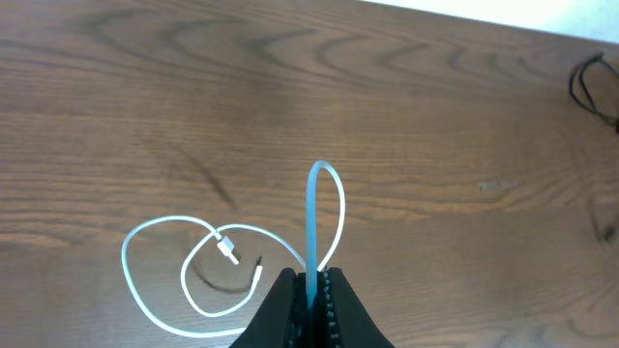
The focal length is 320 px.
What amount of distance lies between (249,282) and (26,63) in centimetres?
34.8

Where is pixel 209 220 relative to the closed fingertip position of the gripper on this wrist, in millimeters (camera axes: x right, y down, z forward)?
(-120, 21, 275)

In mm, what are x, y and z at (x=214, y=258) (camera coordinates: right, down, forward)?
(-113, 98, 363)

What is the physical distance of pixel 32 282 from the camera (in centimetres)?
30.9

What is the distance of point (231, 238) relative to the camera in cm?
37.4

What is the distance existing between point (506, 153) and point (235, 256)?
0.473m

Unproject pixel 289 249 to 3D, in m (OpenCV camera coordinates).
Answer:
(-0.028, 0.094, 0.391)

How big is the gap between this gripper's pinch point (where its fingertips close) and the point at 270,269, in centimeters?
30.1

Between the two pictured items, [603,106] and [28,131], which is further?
[603,106]

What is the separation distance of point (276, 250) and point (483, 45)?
517 mm

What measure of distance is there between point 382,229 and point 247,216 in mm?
186

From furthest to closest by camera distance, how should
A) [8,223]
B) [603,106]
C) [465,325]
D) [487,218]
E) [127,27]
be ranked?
[603,106]
[487,218]
[465,325]
[127,27]
[8,223]

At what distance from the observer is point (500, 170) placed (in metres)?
0.523

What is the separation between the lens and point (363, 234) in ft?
1.397

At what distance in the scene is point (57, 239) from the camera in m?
0.321

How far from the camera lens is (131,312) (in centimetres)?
32.9

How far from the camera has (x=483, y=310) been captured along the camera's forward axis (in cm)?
46.1

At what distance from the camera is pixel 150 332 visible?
1.085ft

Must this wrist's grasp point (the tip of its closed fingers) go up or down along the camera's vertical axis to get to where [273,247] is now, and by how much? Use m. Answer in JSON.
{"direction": "down", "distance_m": 0.057}

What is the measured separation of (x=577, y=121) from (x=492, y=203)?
0.293 metres

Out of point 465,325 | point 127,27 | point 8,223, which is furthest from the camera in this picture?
point 465,325

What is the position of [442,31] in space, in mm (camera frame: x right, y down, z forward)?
(227, -249, 544)

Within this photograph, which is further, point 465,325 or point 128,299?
point 465,325

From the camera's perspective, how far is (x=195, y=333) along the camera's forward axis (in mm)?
344

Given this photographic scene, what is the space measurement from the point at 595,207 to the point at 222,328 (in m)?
0.674

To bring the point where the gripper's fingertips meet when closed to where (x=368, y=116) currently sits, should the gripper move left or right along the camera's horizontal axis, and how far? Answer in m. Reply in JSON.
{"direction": "right", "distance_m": 0.085}

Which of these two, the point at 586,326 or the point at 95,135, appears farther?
the point at 586,326
